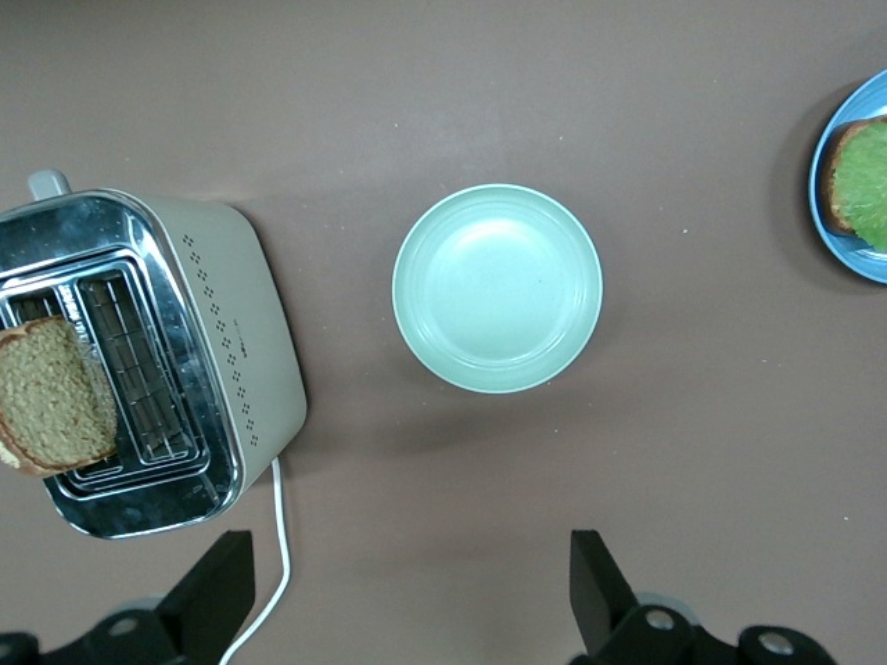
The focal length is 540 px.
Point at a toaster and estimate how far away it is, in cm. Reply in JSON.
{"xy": [161, 283], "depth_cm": 36.1}
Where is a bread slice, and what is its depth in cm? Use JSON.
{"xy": [57, 401], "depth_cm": 36.9}
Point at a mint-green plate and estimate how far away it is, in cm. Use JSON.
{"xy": [496, 290], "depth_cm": 52.7}
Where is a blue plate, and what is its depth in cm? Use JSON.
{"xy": [848, 252], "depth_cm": 49.9}
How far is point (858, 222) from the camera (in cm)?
47.5
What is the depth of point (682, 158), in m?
0.502
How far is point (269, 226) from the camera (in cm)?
53.1
